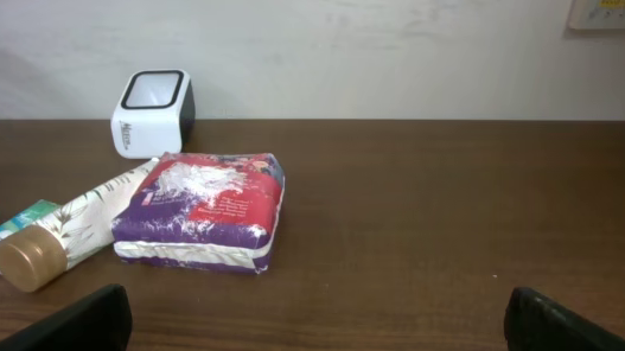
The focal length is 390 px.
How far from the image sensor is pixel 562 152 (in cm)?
51.8

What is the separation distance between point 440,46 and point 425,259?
0.350m

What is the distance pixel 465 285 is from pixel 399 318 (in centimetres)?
6.9

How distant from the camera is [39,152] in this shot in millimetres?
547

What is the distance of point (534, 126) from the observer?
0.592 m

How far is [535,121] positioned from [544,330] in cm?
62.6

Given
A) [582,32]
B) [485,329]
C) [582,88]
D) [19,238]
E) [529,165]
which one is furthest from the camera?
[582,88]

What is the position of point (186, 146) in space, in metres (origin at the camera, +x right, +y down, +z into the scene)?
(-0.182, -0.042, 0.557)

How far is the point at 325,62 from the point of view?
0.582 m

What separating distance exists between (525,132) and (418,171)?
0.719 ft

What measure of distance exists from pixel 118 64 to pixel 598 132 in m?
0.748

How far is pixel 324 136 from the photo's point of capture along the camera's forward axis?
57.1 cm

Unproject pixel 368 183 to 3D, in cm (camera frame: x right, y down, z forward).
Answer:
(6.7, 0.9, 46.2)

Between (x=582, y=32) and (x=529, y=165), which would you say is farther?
(x=582, y=32)

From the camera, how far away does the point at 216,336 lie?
0.287m

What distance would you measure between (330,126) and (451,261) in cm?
31.6

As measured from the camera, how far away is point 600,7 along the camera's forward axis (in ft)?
1.665

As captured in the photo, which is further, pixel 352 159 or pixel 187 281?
pixel 352 159

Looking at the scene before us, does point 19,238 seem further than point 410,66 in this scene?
No

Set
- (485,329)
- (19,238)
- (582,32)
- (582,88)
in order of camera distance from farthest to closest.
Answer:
(582,88)
(582,32)
(19,238)
(485,329)

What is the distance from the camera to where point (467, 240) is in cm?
37.1

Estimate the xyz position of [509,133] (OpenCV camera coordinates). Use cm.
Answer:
(29.6, -6.3, 57.2)

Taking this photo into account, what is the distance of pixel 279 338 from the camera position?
285 mm
